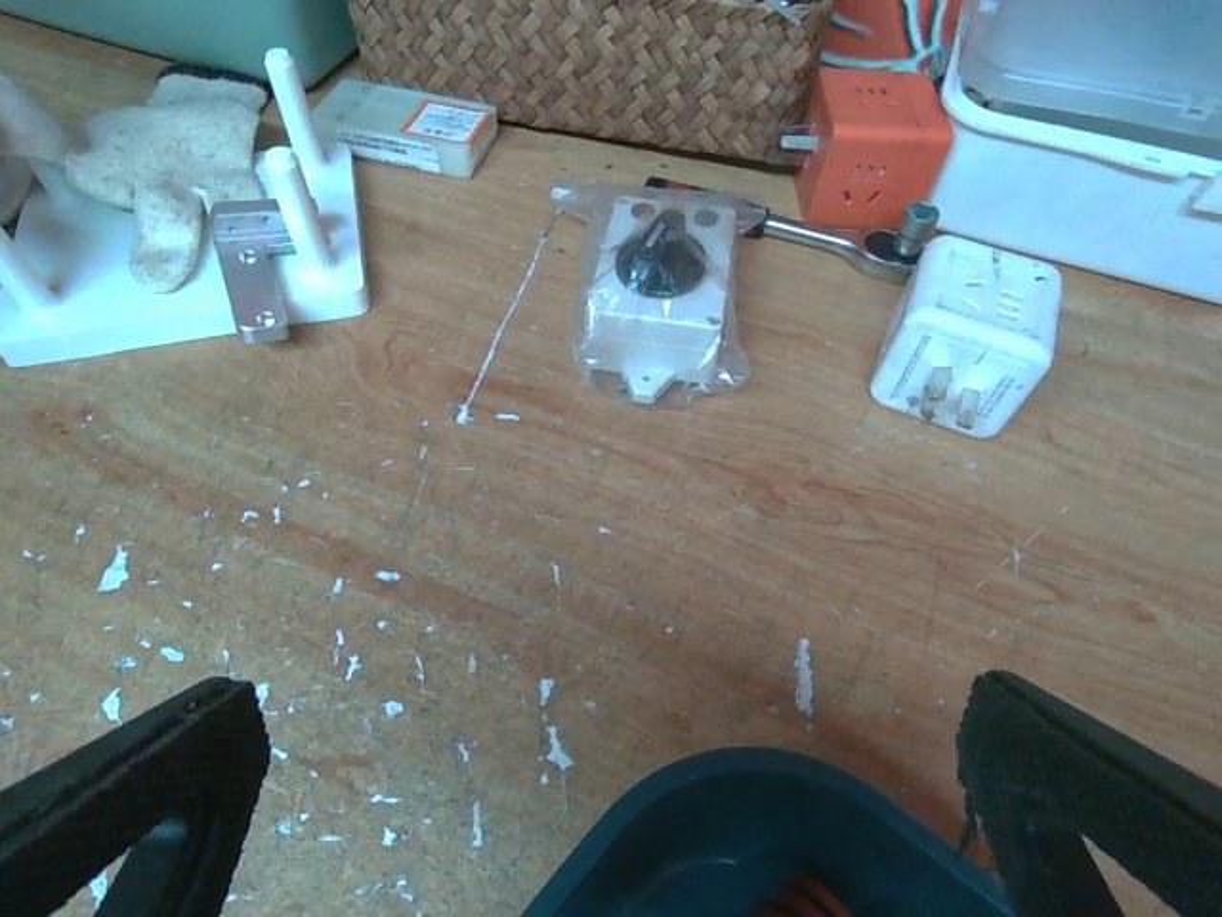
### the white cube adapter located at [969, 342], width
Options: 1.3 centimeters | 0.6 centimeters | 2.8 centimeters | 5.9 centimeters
5.9 centimeters

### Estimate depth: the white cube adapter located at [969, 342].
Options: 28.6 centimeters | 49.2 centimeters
28.6 centimeters

